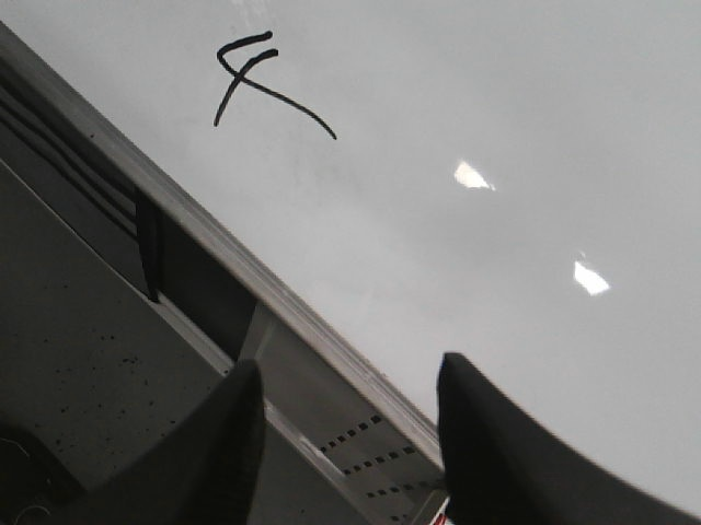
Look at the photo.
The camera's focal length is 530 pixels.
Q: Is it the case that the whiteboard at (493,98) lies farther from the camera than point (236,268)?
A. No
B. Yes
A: A
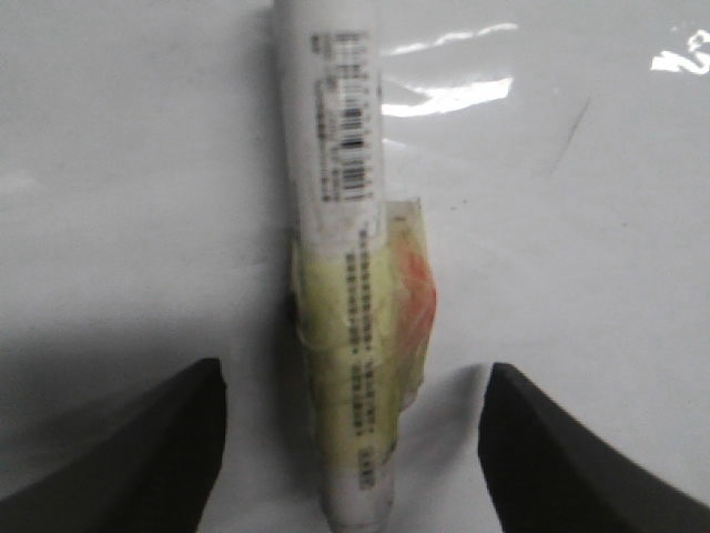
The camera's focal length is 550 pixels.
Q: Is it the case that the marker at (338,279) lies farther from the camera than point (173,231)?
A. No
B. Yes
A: A
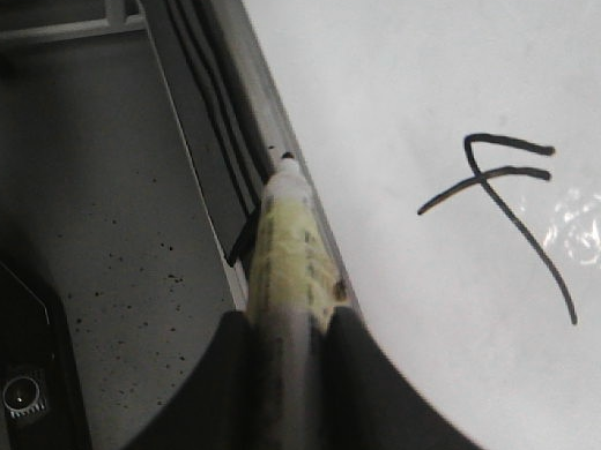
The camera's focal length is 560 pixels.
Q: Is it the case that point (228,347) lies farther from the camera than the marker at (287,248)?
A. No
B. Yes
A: A
